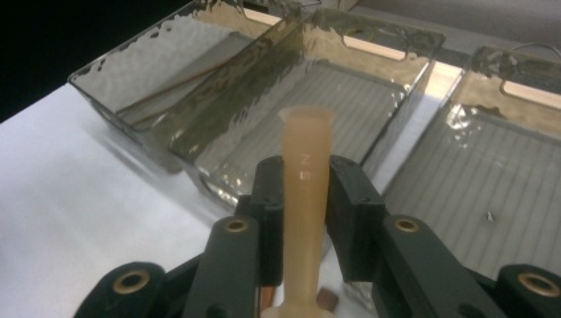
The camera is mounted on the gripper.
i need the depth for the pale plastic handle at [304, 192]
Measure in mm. Depth: 83 mm.
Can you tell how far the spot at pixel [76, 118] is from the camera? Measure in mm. The depth is 404 mm.
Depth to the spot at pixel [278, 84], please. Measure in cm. 35.6 cm from the camera.
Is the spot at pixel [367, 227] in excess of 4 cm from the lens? yes
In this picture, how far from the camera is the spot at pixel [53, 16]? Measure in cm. Estimated at 50.3 cm.
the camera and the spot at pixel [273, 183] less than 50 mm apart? no
